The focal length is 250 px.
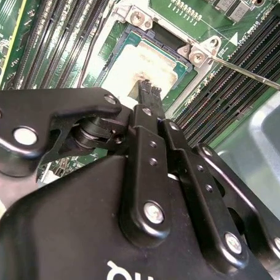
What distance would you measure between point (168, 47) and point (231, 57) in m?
0.044

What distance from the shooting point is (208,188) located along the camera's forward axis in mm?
95

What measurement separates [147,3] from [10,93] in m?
0.104

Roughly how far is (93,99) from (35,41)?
0.262 ft

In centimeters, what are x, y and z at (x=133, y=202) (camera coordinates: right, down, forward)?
(-0.2, 1.7, 6.8)

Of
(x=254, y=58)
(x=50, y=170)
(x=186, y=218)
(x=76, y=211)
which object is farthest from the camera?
(x=50, y=170)

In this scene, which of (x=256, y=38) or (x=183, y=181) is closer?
(x=183, y=181)

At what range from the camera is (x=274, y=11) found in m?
0.150

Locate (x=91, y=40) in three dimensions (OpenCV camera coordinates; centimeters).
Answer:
(-3.2, -6.5, 15.8)

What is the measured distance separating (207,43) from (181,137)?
2.86 inches

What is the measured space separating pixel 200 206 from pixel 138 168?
0.025 metres

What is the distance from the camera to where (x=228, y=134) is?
0.681 ft

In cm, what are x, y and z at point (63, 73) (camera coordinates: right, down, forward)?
(-5.4, -4.8, 17.1)

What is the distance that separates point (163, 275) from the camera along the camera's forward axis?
0.201 ft

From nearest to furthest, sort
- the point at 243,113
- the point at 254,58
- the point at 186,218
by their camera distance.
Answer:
the point at 186,218 < the point at 254,58 < the point at 243,113

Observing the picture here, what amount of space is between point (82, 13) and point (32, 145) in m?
0.111

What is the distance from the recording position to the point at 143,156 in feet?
0.292

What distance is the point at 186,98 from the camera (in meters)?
0.186

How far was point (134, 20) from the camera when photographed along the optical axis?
0.148 m

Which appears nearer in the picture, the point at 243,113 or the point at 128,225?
the point at 128,225

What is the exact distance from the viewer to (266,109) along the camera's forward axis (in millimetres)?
192

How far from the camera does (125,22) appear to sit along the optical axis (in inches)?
5.96

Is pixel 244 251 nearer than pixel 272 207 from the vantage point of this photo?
Yes
